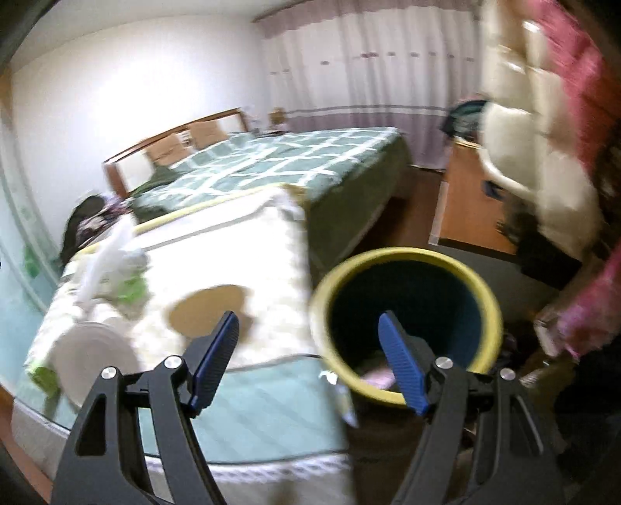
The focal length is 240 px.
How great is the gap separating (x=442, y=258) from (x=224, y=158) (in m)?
2.08

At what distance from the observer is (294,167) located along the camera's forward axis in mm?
1215

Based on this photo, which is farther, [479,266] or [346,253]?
[346,253]

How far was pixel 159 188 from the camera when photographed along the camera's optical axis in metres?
1.63

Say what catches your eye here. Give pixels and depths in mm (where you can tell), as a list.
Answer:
- table (252, 408): 153 mm
- white wrapper (105, 260): 221 mm
- yellow-rimmed dark bin (408, 323)
- wooden cabinet (477, 210): 624 mm
- white plate (93, 361)

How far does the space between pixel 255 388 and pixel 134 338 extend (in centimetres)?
17.8

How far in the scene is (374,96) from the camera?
2.33 m

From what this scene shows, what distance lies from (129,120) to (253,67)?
6.509 feet

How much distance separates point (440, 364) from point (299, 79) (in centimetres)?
359.7

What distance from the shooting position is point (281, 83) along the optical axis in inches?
110.96

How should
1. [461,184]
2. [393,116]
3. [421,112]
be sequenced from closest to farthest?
[461,184] < [421,112] < [393,116]

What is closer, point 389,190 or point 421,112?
point 389,190

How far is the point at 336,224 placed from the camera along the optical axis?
3.381ft

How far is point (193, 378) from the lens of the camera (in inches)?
2.60

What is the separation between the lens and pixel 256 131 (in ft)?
10.04

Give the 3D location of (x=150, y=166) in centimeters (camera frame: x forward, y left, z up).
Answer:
(196.2, 164.1, 92.3)

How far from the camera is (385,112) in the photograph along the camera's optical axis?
2375mm

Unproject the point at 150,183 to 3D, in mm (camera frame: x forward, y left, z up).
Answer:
(1736, 1419, 644)
